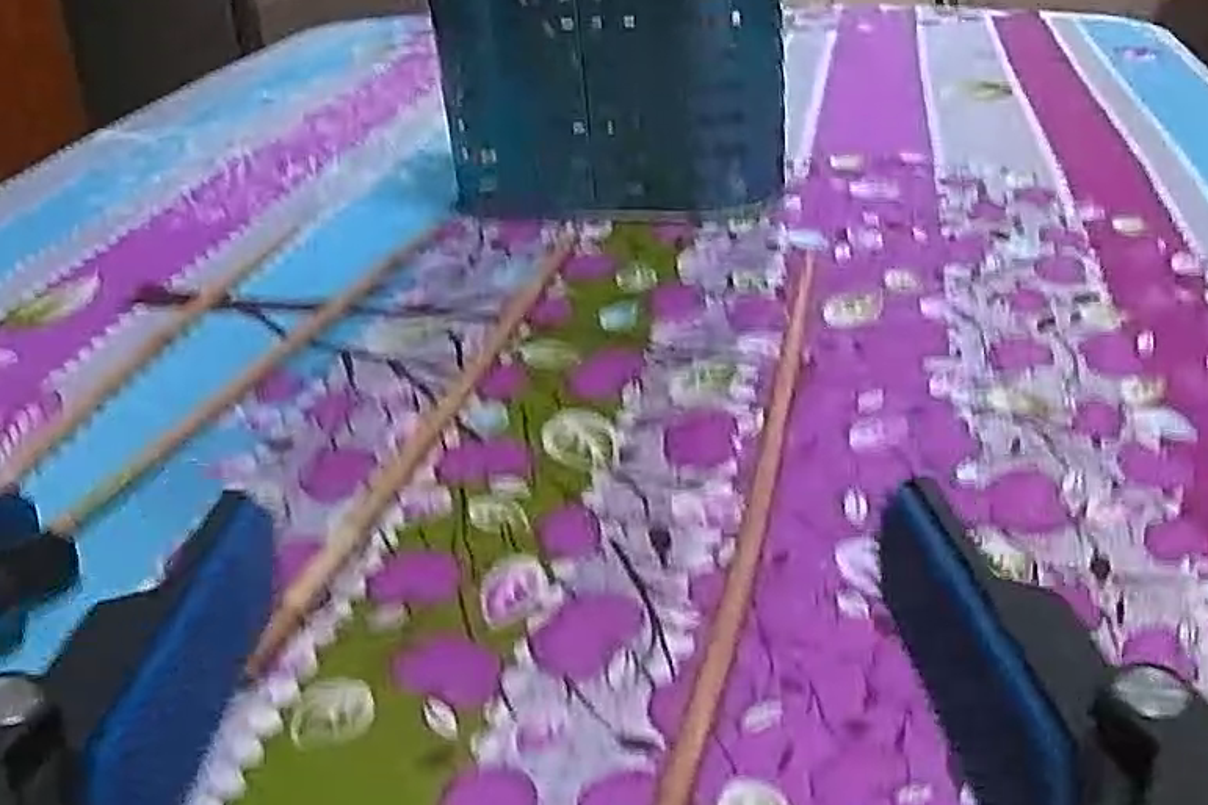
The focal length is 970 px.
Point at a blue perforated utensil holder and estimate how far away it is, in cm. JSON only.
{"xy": [604, 14], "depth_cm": 36.3}
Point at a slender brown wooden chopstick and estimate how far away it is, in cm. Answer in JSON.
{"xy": [672, 791], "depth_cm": 15.6}
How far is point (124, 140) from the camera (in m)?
0.623
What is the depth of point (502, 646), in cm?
20.0
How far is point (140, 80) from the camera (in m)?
1.140
